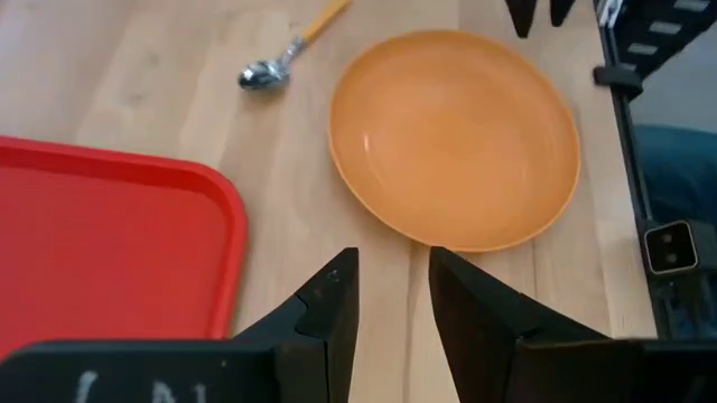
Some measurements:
<question>How far apart, point to point, are point (298,55) and point (297,214)? Use cm.</question>
<answer>19.2 cm</answer>
<question>What's the camera depth reading for point (298,55)? Use cm.</question>
<answer>41.2 cm</answer>
<question>How far from the camera would you say point (443,251) is? Use cm.</question>
<answer>10.3 cm</answer>
<question>How far away does point (166,279) sit from the point where this was shot? Use cm.</question>
<answer>31.0 cm</answer>
<question>Are the camera and point (229,142) separated by more than 10 cm?</question>
<answer>Yes</answer>
<question>how far away is point (585,205) from the camera in this shot
Use cm.</question>
<answer>37.8 cm</answer>
<question>From where this photo was taken, how far away is point (596,129)? Use cm.</question>
<answer>41.6 cm</answer>
<question>Range to point (297,214)? Use cm.</question>
<answer>34.4 cm</answer>
